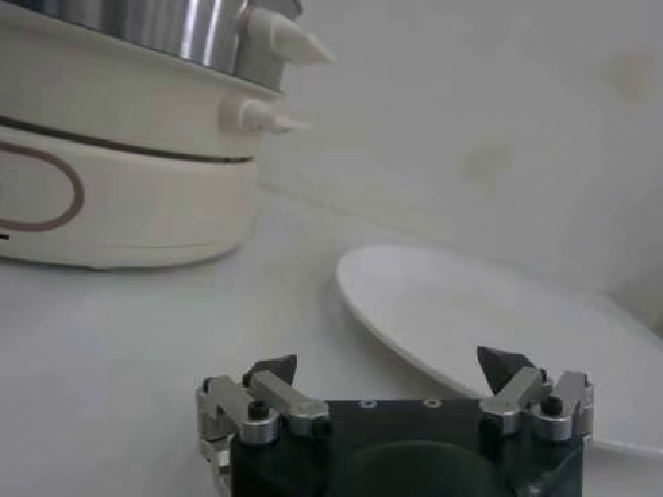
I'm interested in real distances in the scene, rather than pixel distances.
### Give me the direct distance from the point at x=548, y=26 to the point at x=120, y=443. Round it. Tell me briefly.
roughly 70 centimeters

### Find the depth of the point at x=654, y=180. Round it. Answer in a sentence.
It's 63 centimeters away.

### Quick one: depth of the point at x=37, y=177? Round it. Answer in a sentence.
I'd say 28 centimeters.

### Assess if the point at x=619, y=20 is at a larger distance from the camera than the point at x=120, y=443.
Yes

